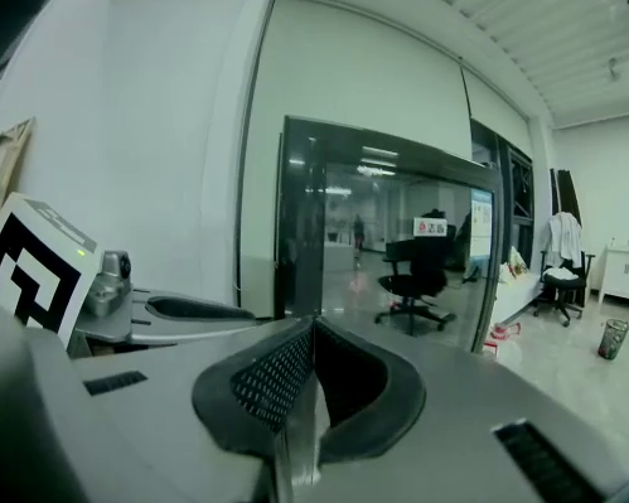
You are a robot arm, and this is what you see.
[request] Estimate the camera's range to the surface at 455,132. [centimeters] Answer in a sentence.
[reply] It's about 108.0 centimeters away.
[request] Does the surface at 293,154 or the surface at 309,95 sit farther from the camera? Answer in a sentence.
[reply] The surface at 309,95 lies farther out.
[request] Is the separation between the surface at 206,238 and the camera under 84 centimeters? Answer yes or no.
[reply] Yes
